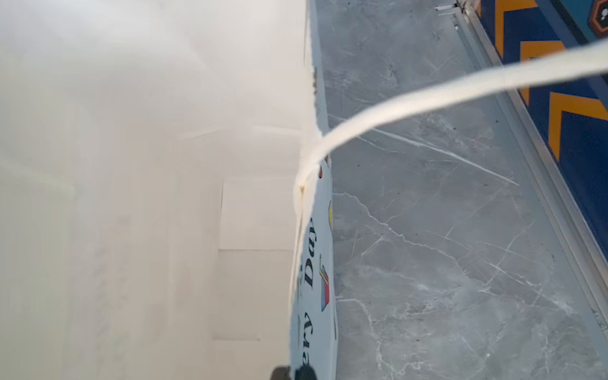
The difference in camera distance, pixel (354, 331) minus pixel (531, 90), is -14 centimetres.
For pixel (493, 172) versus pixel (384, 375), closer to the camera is pixel (384, 375).
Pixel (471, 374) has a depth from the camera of 34 centimetres.
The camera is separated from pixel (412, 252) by 39 centimetres.
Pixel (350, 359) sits 35 centimetres from the camera.
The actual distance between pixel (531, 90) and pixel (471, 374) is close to 35 centimetres.
